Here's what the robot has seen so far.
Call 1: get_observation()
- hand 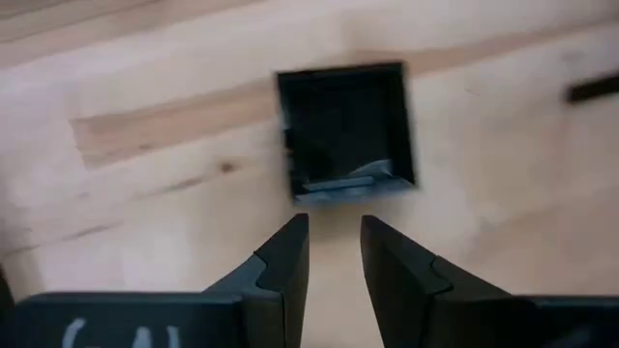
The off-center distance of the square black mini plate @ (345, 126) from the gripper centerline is 0.3 inches right.
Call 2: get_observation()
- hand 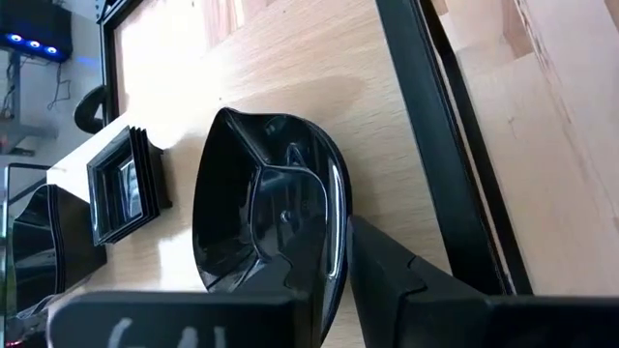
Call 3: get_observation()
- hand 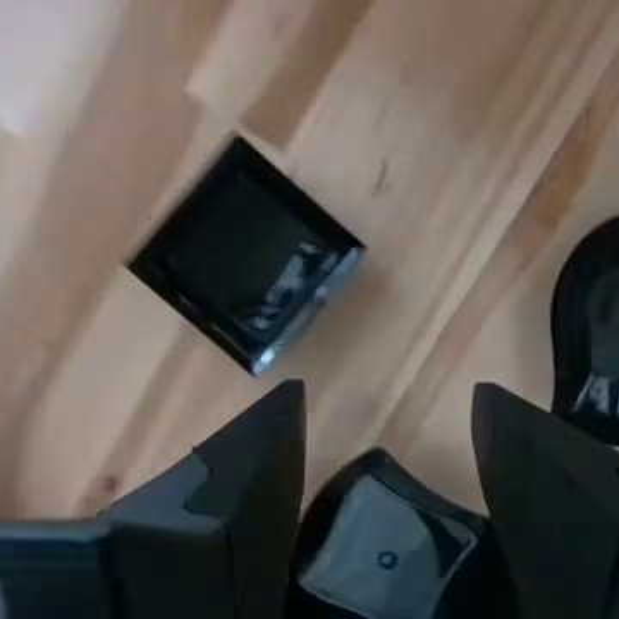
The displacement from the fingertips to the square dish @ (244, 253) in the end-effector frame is 1.9 inches left, 0.2 inches up and 4.1 inches forward.
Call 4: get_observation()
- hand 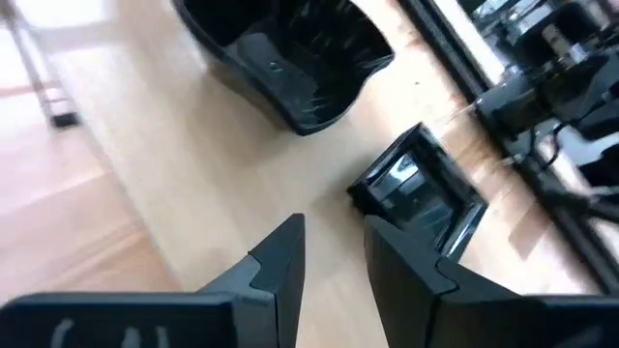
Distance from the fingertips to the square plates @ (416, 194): 3.3 inches.
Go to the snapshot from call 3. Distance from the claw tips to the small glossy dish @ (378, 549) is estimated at 4.2 inches.
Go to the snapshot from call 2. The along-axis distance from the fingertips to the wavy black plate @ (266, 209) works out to 1.9 inches.
